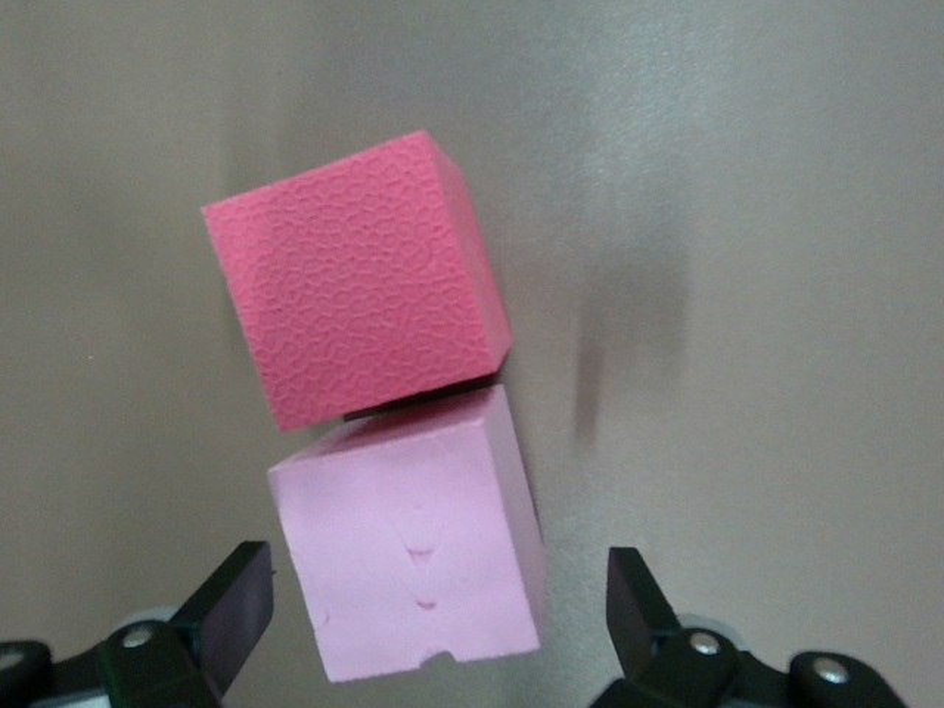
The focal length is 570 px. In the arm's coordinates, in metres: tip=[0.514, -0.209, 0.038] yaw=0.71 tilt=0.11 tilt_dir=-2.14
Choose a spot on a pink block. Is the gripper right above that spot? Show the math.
Pink block: at (356, 264)
Spot straight below the gripper: (440, 576)
Gap right in the picture ≈ -0.017 m
Gap up in the picture ≈ 0.088 m
Picture right, in the arm's axes = (cos(yaw), sin(yaw)) = (cos(0.71), sin(0.71)) = (0.758, 0.652)
Picture up, in the arm's axes = (-sin(yaw), cos(yaw)) = (-0.652, 0.758)
Move = gap right × picture right + gap up × picture up = -0.017 × (0.758, 0.652) + 0.088 × (-0.652, 0.758) = (-0.070, 0.056) m
Target = tip + move = (0.514, -0.209) + (-0.070, 0.056) = (0.444, -0.153) m
Length of the move = √((-0.070)² + 0.056²) = 0.090 m
Lined up (within 0.02 m)? 0.090 ≥ 0.02, so no
